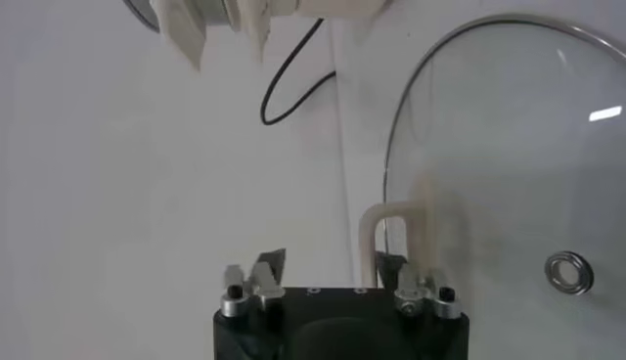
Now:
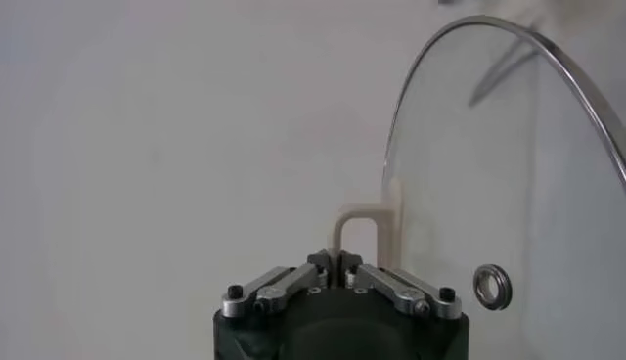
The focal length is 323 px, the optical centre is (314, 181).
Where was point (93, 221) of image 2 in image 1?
out of view
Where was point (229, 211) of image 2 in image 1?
[40, 253]
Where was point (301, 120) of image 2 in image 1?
[114, 151]
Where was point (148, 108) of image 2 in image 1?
out of view
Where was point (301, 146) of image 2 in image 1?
[117, 177]
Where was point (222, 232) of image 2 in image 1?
[33, 277]
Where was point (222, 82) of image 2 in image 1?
[22, 117]
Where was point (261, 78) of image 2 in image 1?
[67, 111]
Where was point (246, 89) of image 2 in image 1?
[51, 123]
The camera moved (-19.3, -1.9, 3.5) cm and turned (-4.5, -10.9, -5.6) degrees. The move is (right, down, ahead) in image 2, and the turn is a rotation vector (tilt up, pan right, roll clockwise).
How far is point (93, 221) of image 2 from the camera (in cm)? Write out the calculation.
Same point in image 1: out of view, so can't triangulate
Depth by eye ≈ 56.4 cm
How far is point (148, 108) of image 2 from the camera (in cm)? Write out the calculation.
Same point in image 1: out of view, so can't triangulate
Depth by eye ≈ 54.9 cm
